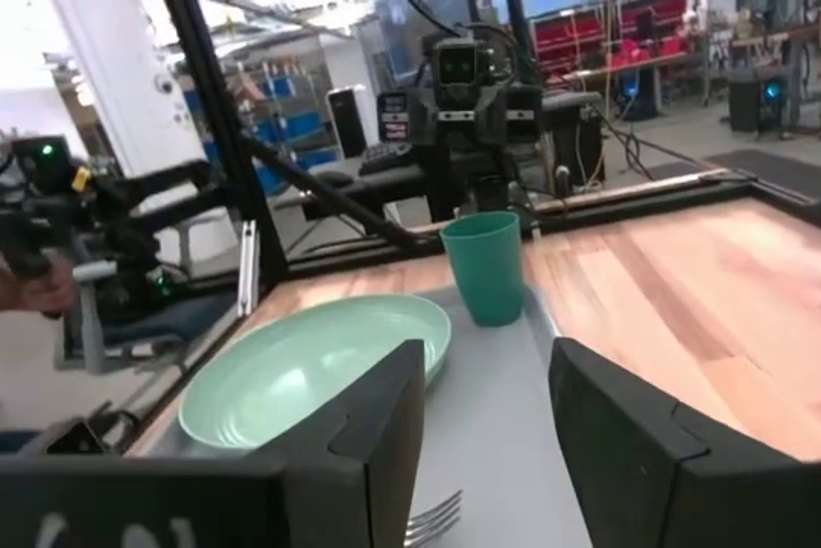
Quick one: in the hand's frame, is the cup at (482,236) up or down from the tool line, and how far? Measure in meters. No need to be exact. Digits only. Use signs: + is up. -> -0.07
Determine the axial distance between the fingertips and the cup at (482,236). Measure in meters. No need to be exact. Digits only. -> 0.36
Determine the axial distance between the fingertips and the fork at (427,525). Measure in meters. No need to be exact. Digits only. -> 0.13
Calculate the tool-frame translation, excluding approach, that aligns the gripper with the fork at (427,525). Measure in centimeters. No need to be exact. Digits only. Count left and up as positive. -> [2, -19]
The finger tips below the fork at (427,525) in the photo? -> no
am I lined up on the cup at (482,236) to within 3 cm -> no
